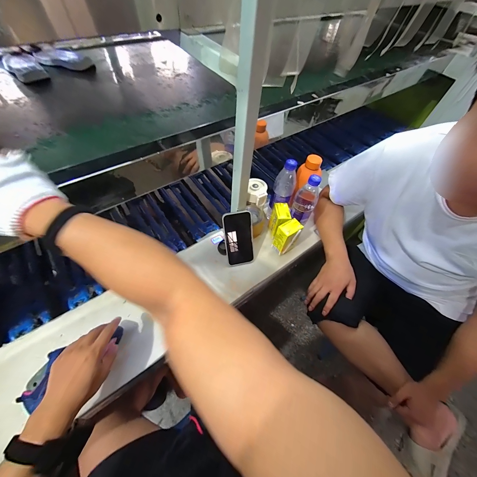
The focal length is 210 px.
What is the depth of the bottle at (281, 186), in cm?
65.5
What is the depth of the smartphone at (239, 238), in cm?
61.3
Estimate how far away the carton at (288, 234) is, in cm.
64.5
